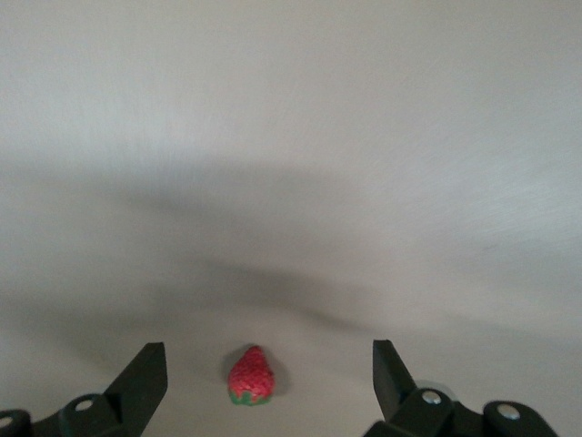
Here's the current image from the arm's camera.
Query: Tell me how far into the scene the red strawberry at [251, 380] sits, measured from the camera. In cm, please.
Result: 24.2 cm
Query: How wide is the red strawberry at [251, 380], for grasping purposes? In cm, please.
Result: 3.1 cm
